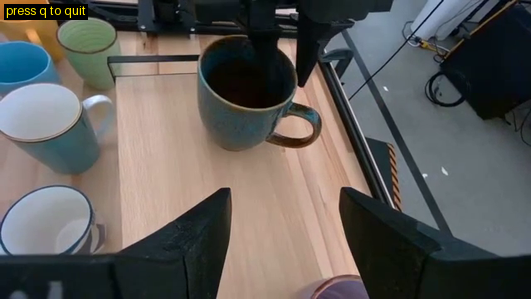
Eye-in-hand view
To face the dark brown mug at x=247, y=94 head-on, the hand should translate 3.0 cm left and 1.0 cm up.
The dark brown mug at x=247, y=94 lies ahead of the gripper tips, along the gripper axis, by 21.0 cm.
